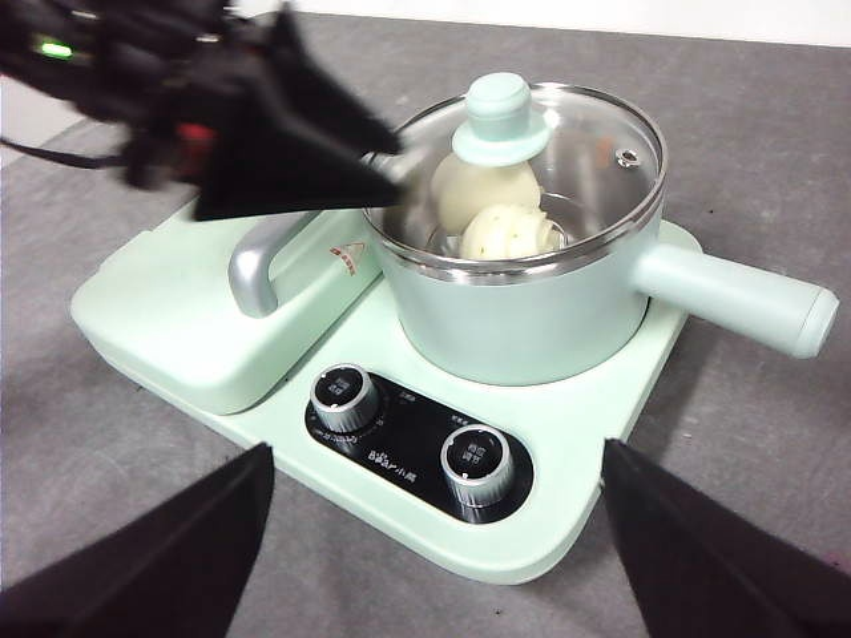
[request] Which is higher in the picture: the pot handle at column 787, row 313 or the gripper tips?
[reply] In the picture, the pot handle at column 787, row 313 appears higher than the gripper tips.
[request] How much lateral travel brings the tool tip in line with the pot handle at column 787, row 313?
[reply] Looks like 144 millimeters right.
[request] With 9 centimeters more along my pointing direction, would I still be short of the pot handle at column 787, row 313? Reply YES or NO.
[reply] YES
